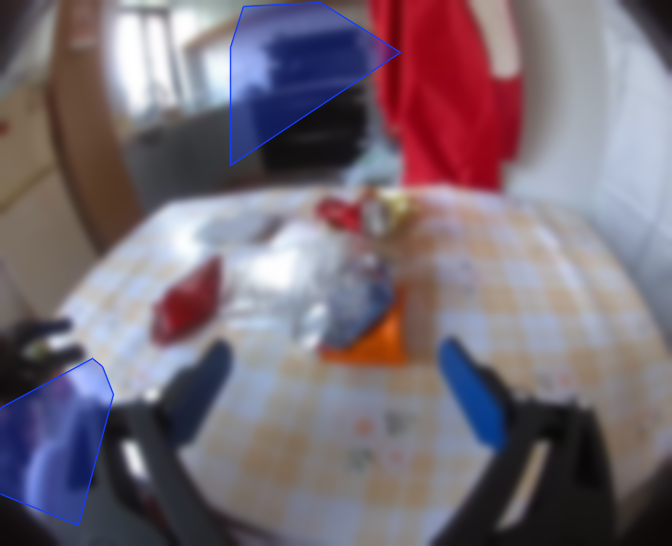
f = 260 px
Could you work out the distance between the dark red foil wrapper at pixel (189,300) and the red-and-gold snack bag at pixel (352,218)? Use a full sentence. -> From the dark red foil wrapper at pixel (189,300) to the red-and-gold snack bag at pixel (352,218) it is 221 mm.
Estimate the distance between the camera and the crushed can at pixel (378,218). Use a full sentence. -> In this image, the depth of the crushed can at pixel (378,218) is roughly 312 mm.
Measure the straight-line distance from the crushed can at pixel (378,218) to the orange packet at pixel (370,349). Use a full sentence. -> The orange packet at pixel (370,349) lies at a distance from the crushed can at pixel (378,218) of about 162 mm.
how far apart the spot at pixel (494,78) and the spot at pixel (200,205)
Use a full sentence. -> The distance from the spot at pixel (494,78) to the spot at pixel (200,205) is 747 mm.
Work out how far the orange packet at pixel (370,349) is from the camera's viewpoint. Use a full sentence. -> The orange packet at pixel (370,349) lies at roughly 224 mm from the camera.
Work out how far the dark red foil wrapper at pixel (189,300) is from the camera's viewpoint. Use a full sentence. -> The camera is separated from the dark red foil wrapper at pixel (189,300) by 276 mm.
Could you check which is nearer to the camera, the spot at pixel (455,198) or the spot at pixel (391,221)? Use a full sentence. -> Between the spot at pixel (455,198) and the spot at pixel (391,221), the one more in the foreground is the spot at pixel (391,221).
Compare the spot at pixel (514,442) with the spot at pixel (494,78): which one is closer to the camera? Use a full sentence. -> Of the spot at pixel (514,442) and the spot at pixel (494,78), the lower depth value goes to the spot at pixel (514,442).
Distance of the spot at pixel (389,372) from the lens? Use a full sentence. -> Measured from the camera, the spot at pixel (389,372) is 223 mm away.
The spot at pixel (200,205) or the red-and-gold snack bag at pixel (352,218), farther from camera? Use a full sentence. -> Comparing how far the spot at pixel (200,205) and the red-and-gold snack bag at pixel (352,218) are from the camera, the farther is the spot at pixel (200,205).
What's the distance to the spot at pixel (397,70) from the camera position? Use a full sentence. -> Relative to the camera, the spot at pixel (397,70) sits at a depth of 377 mm.
